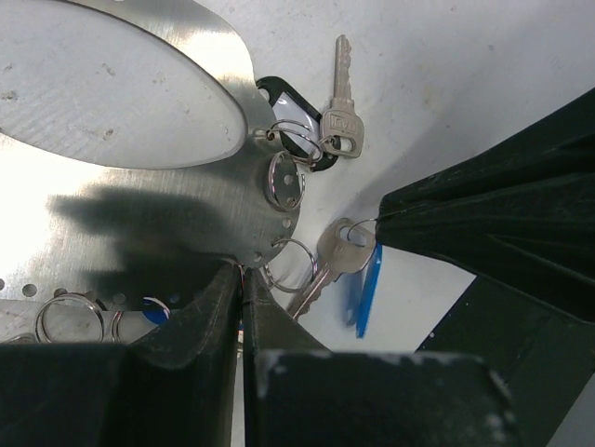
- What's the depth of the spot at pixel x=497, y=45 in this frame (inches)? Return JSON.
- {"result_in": 9.0}
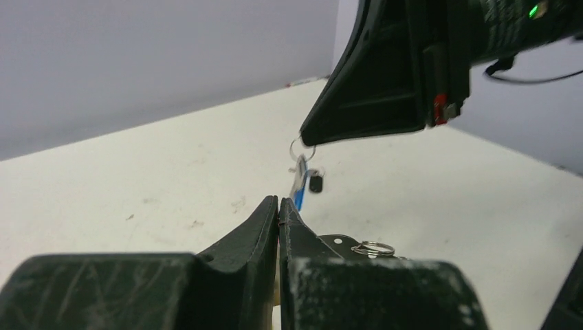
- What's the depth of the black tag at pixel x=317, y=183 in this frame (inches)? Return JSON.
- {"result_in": 19.0}
